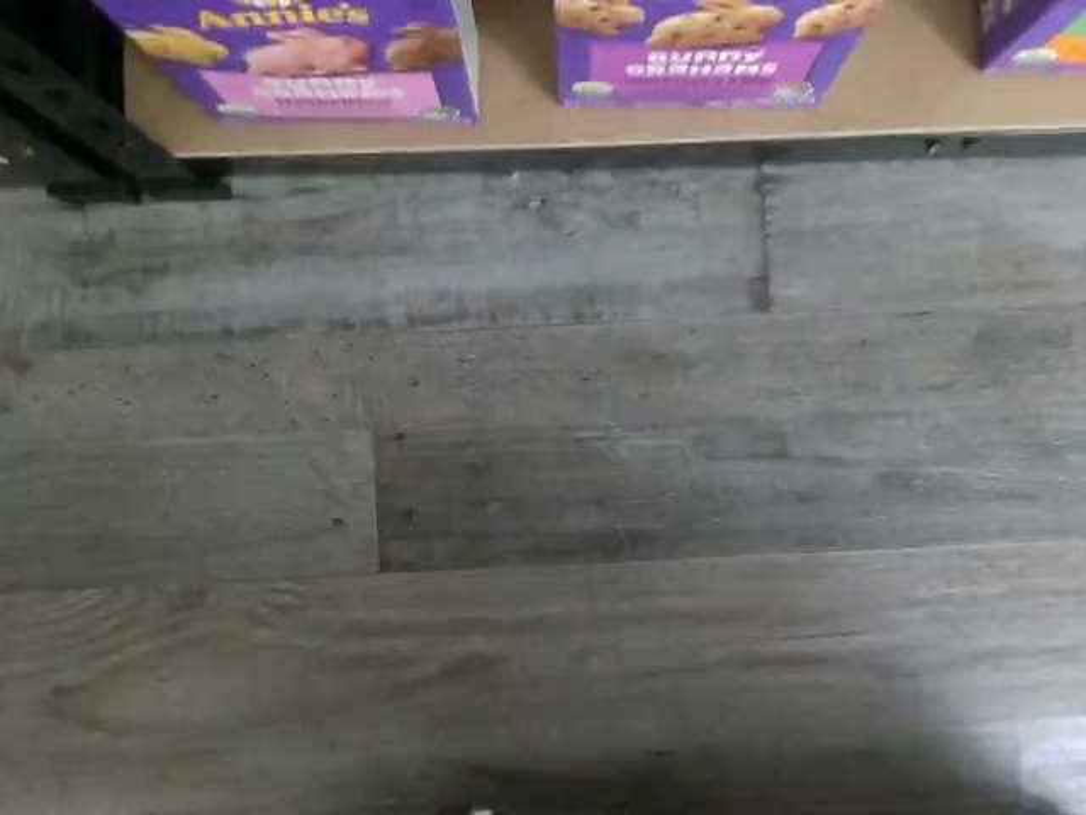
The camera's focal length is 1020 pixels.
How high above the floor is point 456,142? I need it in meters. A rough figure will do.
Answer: 0.07 meters
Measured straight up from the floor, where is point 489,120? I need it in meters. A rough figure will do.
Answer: 0.07 meters
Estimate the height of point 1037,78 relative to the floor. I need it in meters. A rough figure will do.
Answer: 0.07 meters
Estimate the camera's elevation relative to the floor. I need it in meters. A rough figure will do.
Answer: 0.61 meters
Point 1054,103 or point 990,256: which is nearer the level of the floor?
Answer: Point 990,256
